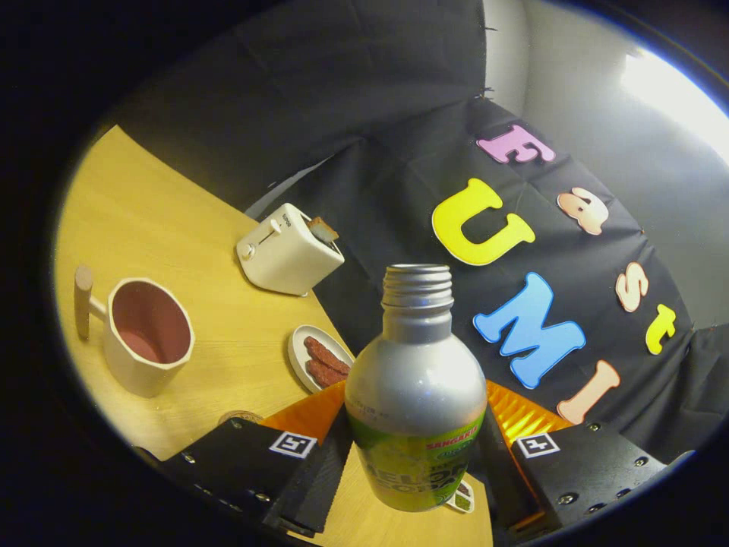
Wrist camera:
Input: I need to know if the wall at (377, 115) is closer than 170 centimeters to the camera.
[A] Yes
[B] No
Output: [A]
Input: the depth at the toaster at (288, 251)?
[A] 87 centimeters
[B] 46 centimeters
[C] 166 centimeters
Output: [B]
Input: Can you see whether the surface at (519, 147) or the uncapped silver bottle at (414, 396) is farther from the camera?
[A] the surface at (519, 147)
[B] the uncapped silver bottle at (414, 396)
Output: [A]
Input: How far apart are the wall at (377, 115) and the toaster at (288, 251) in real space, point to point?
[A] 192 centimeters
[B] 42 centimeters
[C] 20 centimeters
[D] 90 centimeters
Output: [D]
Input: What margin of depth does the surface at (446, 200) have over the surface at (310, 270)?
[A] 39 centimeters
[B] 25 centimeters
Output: [B]
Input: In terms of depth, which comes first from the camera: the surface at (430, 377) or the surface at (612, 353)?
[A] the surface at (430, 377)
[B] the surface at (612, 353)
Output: [A]
